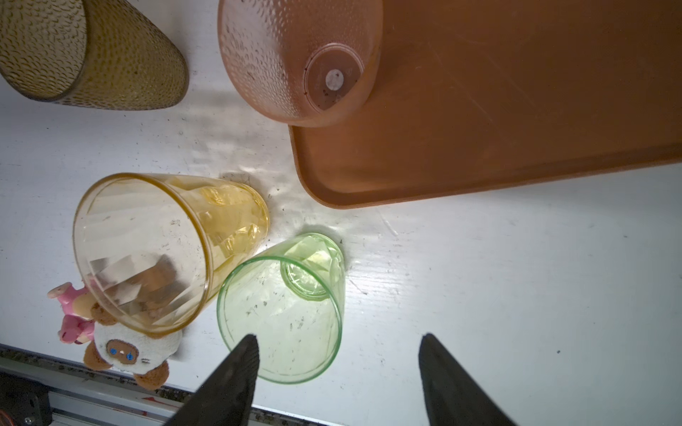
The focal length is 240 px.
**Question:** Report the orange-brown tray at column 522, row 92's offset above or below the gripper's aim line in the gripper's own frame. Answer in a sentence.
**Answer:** In the gripper's frame, the orange-brown tray at column 522, row 92 sits relative to its pointing line, up or down, at 8.1 cm up.

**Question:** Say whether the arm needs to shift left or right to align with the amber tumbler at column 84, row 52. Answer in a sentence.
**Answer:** Relative to the end effector, the amber tumbler at column 84, row 52 falls on the left.

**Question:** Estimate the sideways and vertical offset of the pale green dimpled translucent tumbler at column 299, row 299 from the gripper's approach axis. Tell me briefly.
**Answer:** Shift 3.3 cm left and 7.0 cm down.

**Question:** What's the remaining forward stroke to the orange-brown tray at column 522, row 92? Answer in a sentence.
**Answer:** Along the tool axis, the orange-brown tray at column 522, row 92 sits beyond the tool tip by 11.0 cm.

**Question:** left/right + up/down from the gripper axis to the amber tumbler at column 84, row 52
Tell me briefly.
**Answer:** It's 13.1 cm left and 10.0 cm up.

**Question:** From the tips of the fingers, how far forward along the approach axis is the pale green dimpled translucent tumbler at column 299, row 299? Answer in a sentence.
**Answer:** To be level with the pale green dimpled translucent tumbler at column 299, row 299, the gripper must still advance 9.0 cm.

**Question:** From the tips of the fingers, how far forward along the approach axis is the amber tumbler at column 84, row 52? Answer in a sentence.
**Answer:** The approach depth from the fingertips to the amber tumbler at column 84, row 52 is about 8.4 cm.

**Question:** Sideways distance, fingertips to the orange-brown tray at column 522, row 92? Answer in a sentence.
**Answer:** The lateral shift required before the jaws line up with the orange-brown tray at column 522, row 92 is 12.2 cm right.

